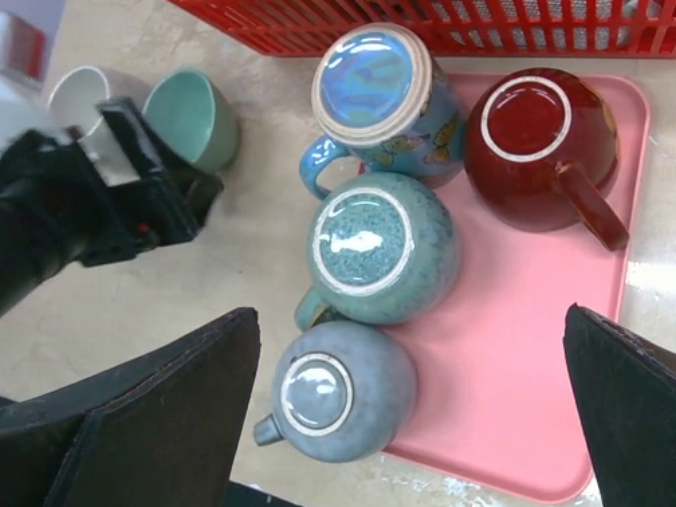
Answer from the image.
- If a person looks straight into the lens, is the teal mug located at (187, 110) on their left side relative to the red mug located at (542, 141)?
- no
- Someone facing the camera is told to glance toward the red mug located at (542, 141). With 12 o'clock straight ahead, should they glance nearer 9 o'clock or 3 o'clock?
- 9 o'clock
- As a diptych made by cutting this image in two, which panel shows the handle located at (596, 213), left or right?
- right
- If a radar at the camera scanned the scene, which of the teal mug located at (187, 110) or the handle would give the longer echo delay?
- the teal mug
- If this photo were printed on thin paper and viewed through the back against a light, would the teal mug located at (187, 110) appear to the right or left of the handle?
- right
